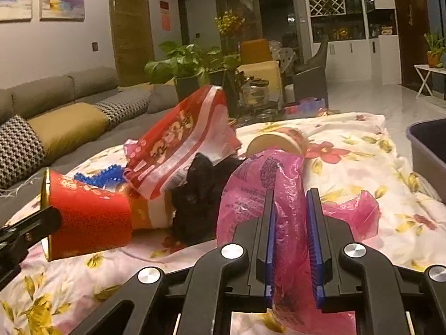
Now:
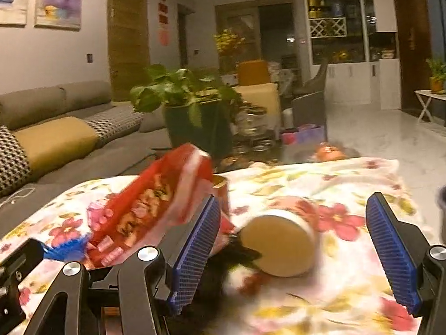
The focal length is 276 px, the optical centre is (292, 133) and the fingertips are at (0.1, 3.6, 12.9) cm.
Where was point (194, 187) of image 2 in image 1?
[212, 113]
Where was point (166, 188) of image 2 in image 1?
[189, 118]
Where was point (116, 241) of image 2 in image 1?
[149, 162]
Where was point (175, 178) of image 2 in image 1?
[197, 110]
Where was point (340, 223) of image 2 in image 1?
[326, 153]
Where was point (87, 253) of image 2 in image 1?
[125, 175]
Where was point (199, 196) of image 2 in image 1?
[215, 118]
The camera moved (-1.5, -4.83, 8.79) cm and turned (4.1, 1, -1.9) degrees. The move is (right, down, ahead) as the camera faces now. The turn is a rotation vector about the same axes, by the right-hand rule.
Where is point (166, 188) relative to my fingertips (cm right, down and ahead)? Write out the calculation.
Match in image 1: (189, 118)
Lens distortion: too large to triangulate
Estimated depth ≈ 22.8 cm
Right of the camera ≈ -11.4 cm
Down from the camera ≈ 5.0 cm
From the fingertips = (right, down, depth) − fingertips = (-11.4, 5.0, 22.8) − (0.1, 3.6, 12.9) = (-11.5, 1.4, 9.9) cm
Would closing now pinch that exact spot? no
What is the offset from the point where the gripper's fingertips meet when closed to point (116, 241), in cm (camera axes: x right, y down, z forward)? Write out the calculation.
Match in image 1: (149, 162)
Lens distortion: too large to triangulate
Estimated depth ≈ 19.9 cm
Right of the camera ≈ -16.0 cm
Down from the camera ≈ 9.9 cm
From the fingertips = (right, down, depth) − fingertips = (-16.0, 9.9, 19.9) − (0.1, 3.6, 12.9) = (-16.1, 6.3, 7.0) cm
Would closing now pinch that exact spot? no
